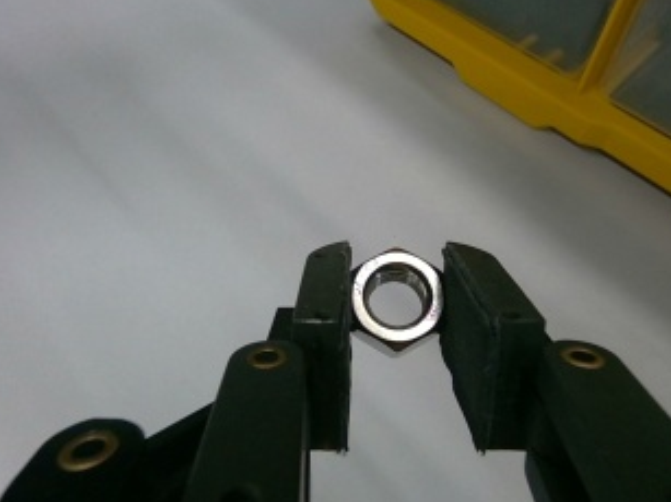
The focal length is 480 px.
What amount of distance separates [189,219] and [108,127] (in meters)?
0.083

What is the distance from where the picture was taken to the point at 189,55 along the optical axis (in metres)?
0.286

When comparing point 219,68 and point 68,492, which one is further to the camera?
point 219,68

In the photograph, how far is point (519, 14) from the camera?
8.58 inches

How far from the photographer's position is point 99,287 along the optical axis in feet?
0.696

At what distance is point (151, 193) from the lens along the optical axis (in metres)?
0.236

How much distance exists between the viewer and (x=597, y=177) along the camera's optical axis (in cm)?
21.6

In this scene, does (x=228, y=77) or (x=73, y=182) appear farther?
(x=228, y=77)

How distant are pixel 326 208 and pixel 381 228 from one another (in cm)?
2.8

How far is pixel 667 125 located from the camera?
0.192m

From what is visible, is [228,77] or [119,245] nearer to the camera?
[119,245]

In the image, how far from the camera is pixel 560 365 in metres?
0.067

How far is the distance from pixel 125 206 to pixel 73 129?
2.64 inches

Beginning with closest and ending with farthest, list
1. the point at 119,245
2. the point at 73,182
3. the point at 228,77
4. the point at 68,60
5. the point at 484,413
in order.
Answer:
the point at 484,413, the point at 119,245, the point at 73,182, the point at 228,77, the point at 68,60

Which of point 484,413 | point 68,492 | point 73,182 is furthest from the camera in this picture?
point 73,182

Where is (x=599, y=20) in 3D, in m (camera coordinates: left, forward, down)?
(-0.107, 0.187, -0.094)

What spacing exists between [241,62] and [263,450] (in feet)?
0.874

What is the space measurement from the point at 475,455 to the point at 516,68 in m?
0.174

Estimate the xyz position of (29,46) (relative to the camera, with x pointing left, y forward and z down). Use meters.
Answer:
(0.191, 0.304, -0.128)

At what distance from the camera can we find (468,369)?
0.266 feet

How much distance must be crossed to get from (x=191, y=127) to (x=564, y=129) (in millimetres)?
188

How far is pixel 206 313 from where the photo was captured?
0.659 ft

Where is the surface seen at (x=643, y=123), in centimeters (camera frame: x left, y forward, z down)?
(-13.4, 20.0, -5.6)
